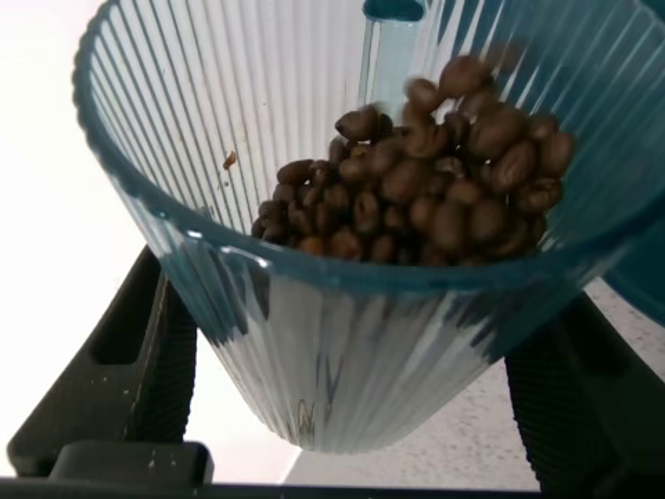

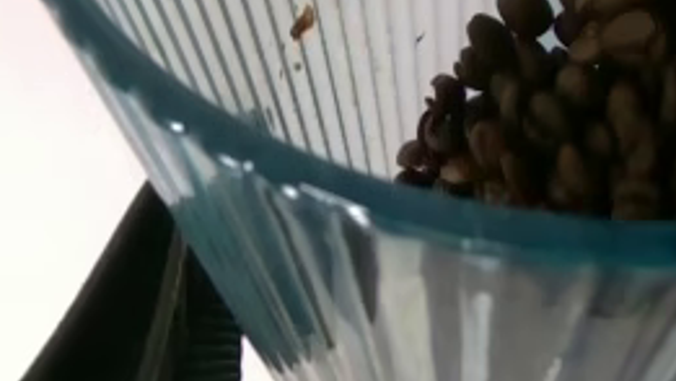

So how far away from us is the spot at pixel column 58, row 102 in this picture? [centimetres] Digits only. 38.5
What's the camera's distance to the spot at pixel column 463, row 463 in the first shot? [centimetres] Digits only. 31.9
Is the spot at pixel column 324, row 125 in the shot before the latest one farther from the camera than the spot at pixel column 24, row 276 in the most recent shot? No
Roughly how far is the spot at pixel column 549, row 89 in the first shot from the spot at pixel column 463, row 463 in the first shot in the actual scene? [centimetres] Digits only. 28.7
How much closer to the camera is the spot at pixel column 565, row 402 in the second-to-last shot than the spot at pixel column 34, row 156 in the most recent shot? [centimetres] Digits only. 31.7
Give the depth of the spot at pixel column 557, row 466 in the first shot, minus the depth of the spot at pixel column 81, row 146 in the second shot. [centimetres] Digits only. -30.9
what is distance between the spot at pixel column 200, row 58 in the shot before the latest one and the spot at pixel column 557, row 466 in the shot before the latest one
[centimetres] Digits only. 11.5
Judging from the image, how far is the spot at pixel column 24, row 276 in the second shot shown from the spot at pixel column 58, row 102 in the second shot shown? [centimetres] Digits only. 10.4
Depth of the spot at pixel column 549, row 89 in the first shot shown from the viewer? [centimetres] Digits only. 10.5
